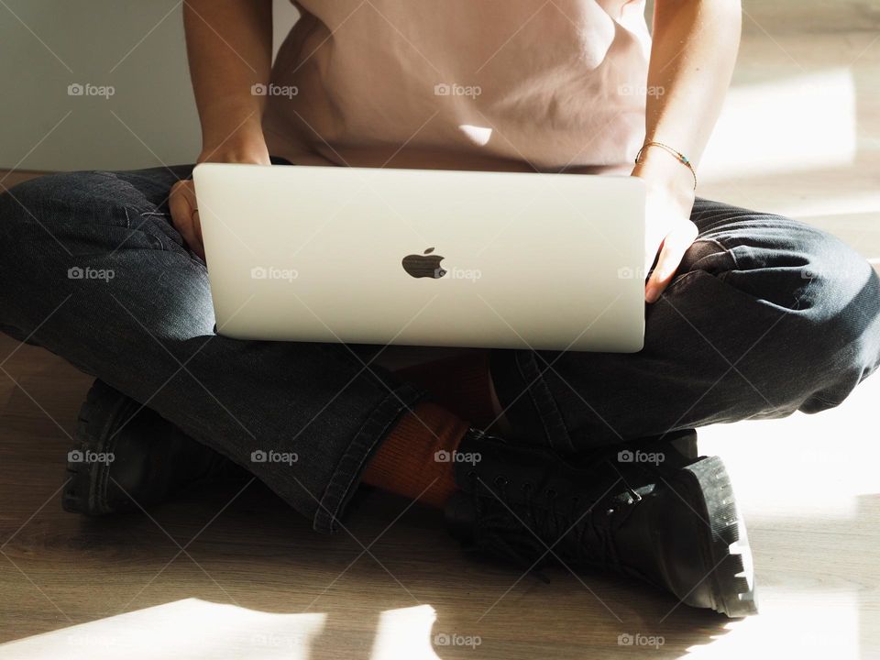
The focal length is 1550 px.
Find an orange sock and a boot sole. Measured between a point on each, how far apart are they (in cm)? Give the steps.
Orange sock: pixel (419, 456), depth ≈ 115.6 cm
Boot sole: pixel (724, 541), depth ≈ 106.1 cm
Offset in the image plane ≈ 21.6 cm
Depth offset = 115.6 - 106.1 = 9.5 cm
Distance = √(offset in the image plane² + depth offset²) = √(21.6² + 9.5²) = 23.6 cm
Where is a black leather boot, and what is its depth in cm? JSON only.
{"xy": [608, 515], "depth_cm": 111.0}
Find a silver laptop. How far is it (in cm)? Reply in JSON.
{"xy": [424, 255], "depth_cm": 103.0}
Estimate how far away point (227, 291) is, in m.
1.074
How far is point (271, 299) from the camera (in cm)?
106.9
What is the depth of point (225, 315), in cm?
109.8
